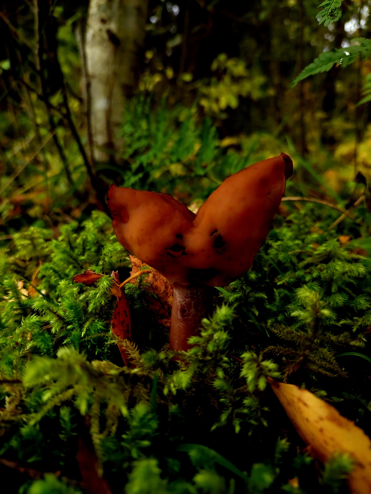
The mushroom stem seen at column 188, row 314: how wide?
0.012 metres

I'd like to know the width of the twig seen at column 318, row 201.
0.002 metres

I need the actual distance from the blade of grass seen at column 213, row 457 to the mushroom stem seen at column 188, row 314, not the on-screen one.
(a) 0.050 metres (b) 0.108 metres (c) 0.023 metres (d) 0.234 metres
(a)

Need to know the nearer one: the twig seen at column 318, row 201 or the decaying wood piece seen at column 158, row 290.
(a) the decaying wood piece (b) the twig
(a)

